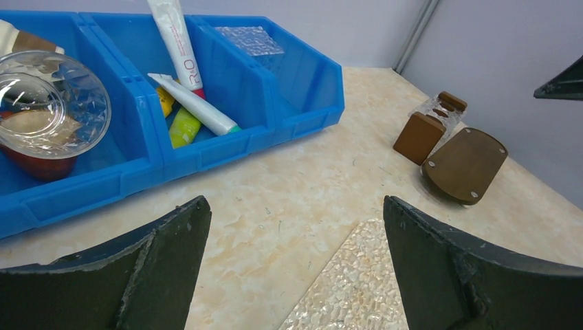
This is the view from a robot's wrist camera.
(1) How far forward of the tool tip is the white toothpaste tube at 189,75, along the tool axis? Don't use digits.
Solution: thirty-one centimetres
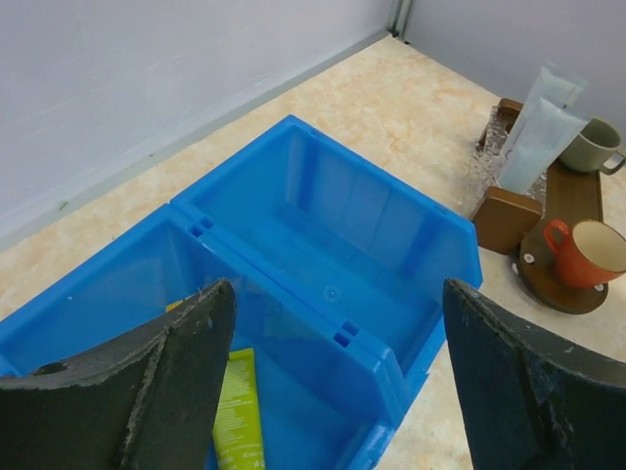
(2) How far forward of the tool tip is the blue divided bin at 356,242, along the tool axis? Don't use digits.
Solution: twenty-one centimetres
